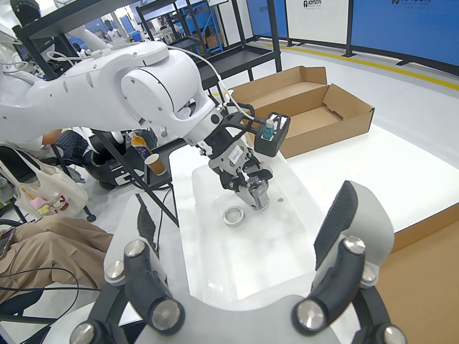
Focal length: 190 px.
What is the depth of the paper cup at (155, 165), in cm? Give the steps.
Physical size ~ 12.4 cm
Edge pixels: (150, 155), (160, 175)
Size in the image = sqrt((160 - 150)**2 + (175 - 155)**2) = 22 px
Depth = focal length * physical size / size in the image = 190 * 12.4 / 22 = 107.1 cm
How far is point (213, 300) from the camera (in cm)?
31.0
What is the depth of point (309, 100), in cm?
65.0
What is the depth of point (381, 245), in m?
0.076
